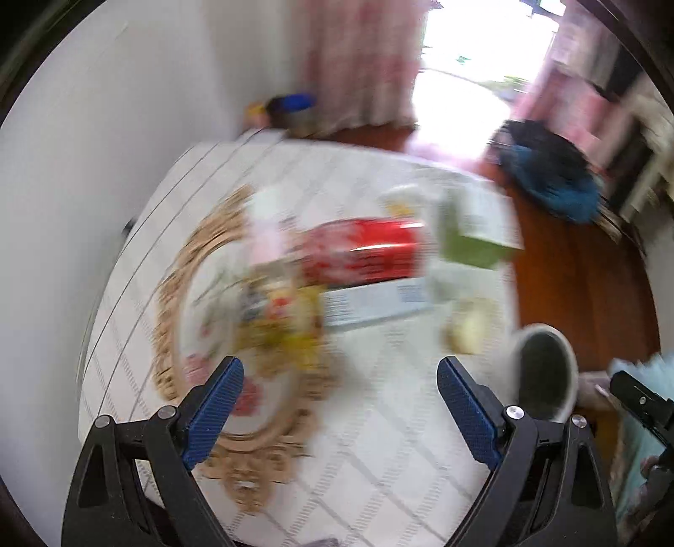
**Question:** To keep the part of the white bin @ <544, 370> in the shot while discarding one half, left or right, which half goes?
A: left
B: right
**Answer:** A

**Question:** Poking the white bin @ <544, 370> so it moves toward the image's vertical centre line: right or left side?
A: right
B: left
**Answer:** A

